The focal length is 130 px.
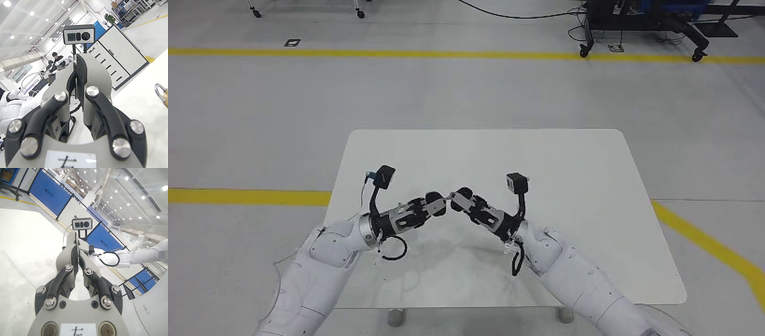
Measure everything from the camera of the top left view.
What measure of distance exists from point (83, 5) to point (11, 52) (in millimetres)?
3968

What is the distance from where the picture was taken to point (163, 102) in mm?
288

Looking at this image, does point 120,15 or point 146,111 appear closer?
point 146,111

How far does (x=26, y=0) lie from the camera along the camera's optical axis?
3518mm

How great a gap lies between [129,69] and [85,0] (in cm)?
466.9

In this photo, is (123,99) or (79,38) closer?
(79,38)

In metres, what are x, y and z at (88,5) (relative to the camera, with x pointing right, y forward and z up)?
(0.275, 5.343, 3.647)

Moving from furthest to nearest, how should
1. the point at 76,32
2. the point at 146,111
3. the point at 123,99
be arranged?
the point at 123,99 > the point at 146,111 > the point at 76,32

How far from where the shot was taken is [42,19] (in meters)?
4.92

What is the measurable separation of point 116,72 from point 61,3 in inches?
176.18

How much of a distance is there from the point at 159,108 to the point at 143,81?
0.15 m

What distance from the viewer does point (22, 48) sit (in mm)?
5633

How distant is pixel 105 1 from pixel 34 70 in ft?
13.92

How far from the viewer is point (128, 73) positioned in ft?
7.80

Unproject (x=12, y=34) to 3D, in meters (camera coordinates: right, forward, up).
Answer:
(-2.736, 4.355, 1.866)

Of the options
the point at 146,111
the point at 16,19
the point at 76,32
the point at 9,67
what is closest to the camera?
the point at 76,32

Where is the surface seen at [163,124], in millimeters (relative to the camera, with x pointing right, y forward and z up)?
(170, 291, -84)

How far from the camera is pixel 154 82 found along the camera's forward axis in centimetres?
41.2

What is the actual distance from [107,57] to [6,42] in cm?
424.8

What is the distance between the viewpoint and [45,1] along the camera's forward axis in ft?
13.73

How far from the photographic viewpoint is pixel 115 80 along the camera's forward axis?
8.076 ft

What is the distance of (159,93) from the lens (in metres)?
0.29

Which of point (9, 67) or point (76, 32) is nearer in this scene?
point (76, 32)
